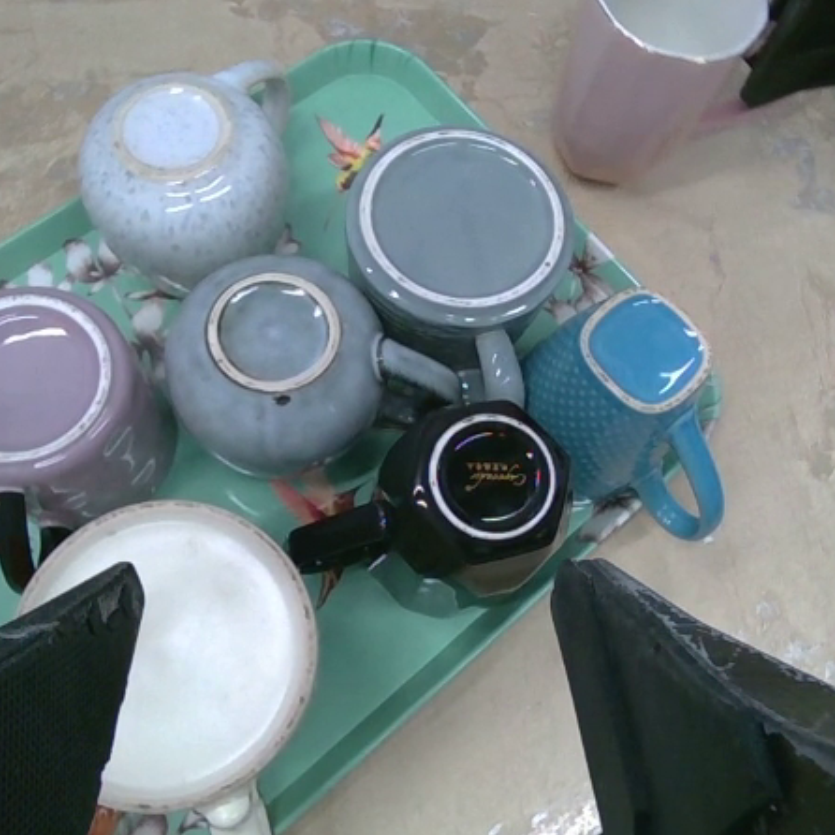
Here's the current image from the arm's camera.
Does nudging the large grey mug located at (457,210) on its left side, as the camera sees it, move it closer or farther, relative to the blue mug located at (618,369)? Closer
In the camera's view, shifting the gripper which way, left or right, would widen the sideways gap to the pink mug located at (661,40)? Left
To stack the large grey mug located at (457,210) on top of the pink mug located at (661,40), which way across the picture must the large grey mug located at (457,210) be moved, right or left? Right
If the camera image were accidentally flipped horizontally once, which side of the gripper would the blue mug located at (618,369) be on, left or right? Left
